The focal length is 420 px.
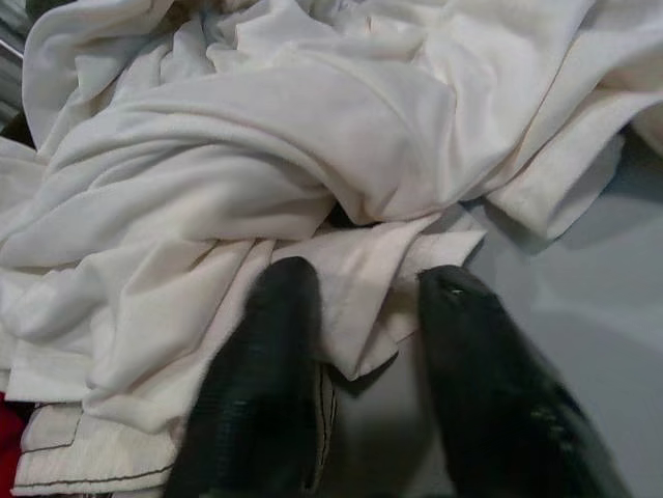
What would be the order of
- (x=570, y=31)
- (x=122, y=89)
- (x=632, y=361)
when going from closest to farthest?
(x=632, y=361)
(x=570, y=31)
(x=122, y=89)

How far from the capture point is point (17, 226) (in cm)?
14.3

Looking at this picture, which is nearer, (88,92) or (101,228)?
(101,228)

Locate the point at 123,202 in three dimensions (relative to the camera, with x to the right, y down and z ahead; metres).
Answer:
(-0.058, -0.013, 0.115)

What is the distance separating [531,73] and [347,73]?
5.1 cm

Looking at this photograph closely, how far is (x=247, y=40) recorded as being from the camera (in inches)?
6.70

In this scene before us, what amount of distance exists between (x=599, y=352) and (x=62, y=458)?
0.154 metres

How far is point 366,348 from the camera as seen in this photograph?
0.112 m

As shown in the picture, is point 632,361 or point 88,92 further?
point 88,92

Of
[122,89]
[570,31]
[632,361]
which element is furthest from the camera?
[122,89]

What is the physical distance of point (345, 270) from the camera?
0.112m

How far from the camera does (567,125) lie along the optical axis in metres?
0.107

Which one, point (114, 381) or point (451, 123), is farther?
point (451, 123)

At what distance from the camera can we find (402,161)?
113 mm

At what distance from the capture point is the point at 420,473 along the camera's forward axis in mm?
101

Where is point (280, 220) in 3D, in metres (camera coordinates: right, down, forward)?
(-0.016, -0.008, 0.120)

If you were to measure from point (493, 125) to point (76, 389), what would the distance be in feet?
0.481

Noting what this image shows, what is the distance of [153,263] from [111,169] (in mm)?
39

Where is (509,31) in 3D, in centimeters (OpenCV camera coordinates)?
(5.5, -6.8, 13.2)

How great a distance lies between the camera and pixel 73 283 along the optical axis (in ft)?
0.381

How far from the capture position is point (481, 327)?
75 mm

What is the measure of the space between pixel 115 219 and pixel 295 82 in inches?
2.47

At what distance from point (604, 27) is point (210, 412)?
138 mm
